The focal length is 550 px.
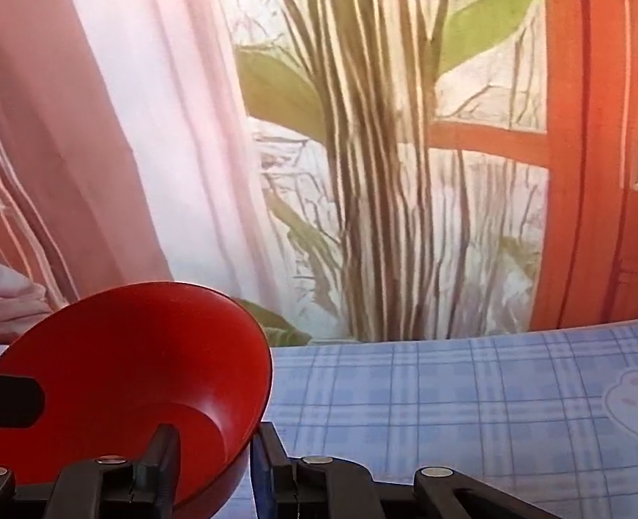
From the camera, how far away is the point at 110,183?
404mm

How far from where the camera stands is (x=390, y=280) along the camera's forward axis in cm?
41.8

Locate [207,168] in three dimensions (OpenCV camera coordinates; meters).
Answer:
(-0.078, -0.065, 0.382)

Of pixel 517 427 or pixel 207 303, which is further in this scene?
pixel 517 427

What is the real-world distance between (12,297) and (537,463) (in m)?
0.50

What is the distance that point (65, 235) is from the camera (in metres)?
0.45

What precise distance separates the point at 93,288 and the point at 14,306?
10.7 centimetres

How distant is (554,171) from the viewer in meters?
0.33

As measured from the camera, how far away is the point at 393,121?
33.8 cm

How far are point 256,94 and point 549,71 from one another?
0.607 ft

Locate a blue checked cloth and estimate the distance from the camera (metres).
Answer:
(532, 454), 0.269 metres

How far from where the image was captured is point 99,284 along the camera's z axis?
479mm

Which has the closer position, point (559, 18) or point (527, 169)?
point (559, 18)

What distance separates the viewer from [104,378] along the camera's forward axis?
0.19 metres

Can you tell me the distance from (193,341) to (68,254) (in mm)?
324

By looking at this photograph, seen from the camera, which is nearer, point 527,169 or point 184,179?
point 527,169

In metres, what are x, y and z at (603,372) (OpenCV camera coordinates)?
(0.182, 0.065, 0.308)

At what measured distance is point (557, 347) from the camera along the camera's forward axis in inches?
13.26
